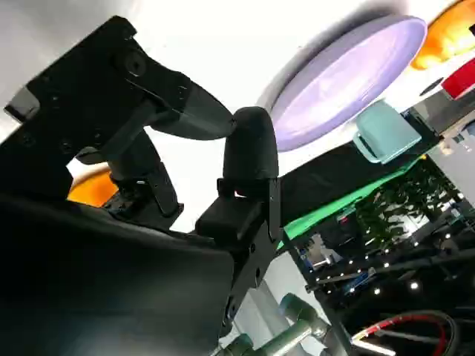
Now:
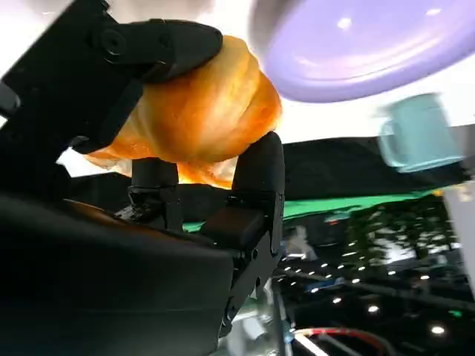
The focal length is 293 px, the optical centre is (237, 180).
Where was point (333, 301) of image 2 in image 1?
[375, 293]
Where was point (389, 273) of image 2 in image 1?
[413, 245]
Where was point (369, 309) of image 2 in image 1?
[411, 287]
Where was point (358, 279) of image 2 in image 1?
[388, 263]
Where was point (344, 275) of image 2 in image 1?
[373, 264]
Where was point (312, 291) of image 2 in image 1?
[351, 290]
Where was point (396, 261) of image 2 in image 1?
[415, 231]
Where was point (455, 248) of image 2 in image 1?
[461, 198]
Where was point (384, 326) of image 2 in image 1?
[432, 299]
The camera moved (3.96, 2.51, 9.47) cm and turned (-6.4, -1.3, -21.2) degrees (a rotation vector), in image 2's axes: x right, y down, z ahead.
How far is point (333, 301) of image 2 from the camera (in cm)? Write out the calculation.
In image 1: (375, 293)
Lens distortion: small
Without the rotation = (375, 293) rotated by (6.4, 1.3, 21.2) degrees = (334, 300)
Shift in x = 334 − 333 = 1 px, too small to triangulate
Depth by eye ≈ 451.2 cm
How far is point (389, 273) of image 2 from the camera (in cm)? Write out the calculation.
In image 1: (413, 245)
Lens distortion: small
Without the rotation = (413, 245) rotated by (6.4, 1.3, 21.2) degrees = (387, 272)
Shift in x = 387 − 389 = -2 px, too small to triangulate
Depth by eye ≈ 429.2 cm
